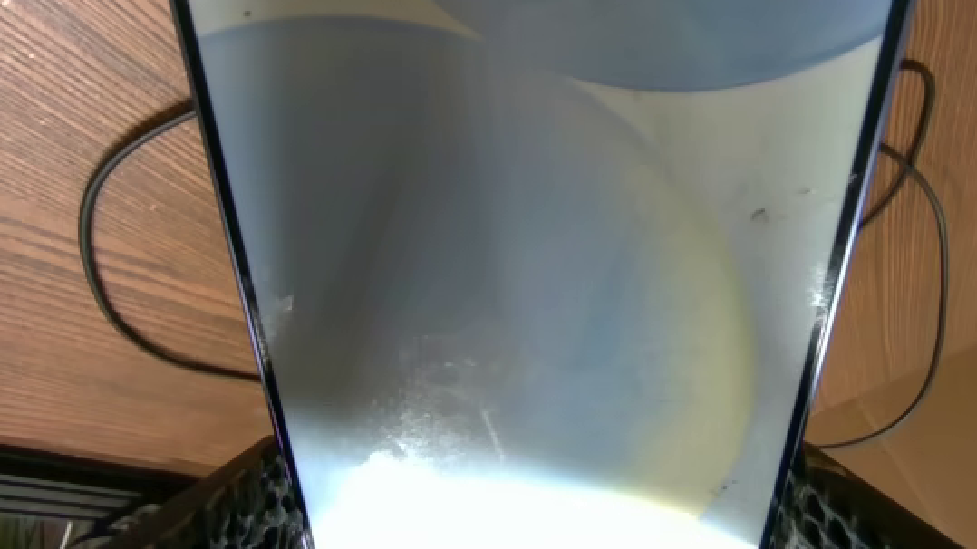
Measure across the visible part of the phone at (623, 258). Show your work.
Actual size ≈ 7.6 cm
Opposite edges: (232, 258), (847, 258)
Size in pixels = 847 - 232 = 615 px
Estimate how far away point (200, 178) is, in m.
0.269
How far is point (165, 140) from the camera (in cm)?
25.0
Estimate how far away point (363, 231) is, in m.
0.073
